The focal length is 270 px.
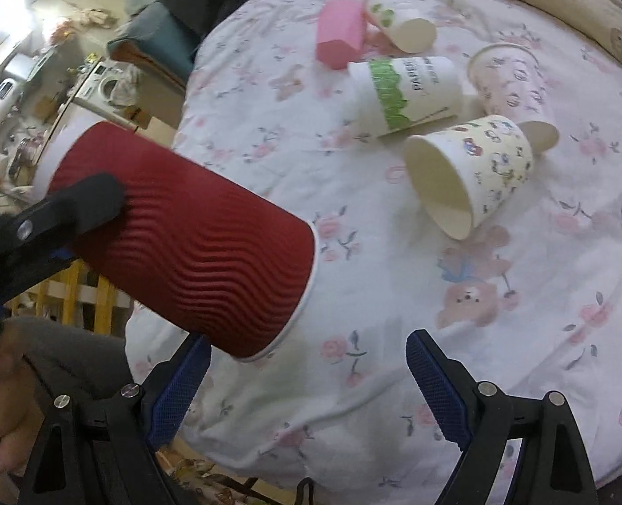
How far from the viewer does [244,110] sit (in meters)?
0.325

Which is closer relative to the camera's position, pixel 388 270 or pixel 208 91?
pixel 388 270

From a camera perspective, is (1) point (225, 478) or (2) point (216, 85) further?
(2) point (216, 85)

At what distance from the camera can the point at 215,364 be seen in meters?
0.231

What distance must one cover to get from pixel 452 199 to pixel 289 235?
0.341 feet

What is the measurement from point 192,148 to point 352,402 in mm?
365

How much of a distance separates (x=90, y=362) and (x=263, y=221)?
0.342 m

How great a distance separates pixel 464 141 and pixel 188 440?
357 millimetres

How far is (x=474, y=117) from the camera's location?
0.586 feet

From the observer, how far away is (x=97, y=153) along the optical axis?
0.075m

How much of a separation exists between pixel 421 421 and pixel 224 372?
6.74 inches

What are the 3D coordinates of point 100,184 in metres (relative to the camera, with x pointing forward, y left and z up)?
(0.070, 0.071, 0.024)

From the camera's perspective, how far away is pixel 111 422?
51 mm

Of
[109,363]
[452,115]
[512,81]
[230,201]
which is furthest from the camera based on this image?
[109,363]

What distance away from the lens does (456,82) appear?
0.154 metres

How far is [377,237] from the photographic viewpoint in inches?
7.94

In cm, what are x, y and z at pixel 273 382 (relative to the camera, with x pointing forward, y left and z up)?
(19.6, 2.9, -10.2)

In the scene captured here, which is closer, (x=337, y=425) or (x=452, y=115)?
(x=337, y=425)

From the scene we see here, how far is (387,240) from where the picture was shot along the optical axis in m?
0.198

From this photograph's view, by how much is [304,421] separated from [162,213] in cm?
16.6

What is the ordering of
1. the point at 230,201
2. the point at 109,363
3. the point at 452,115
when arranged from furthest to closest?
the point at 109,363 → the point at 452,115 → the point at 230,201

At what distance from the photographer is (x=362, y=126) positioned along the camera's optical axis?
0.771ft

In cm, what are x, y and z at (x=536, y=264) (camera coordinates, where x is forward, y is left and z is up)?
(13.5, -14.9, -0.7)
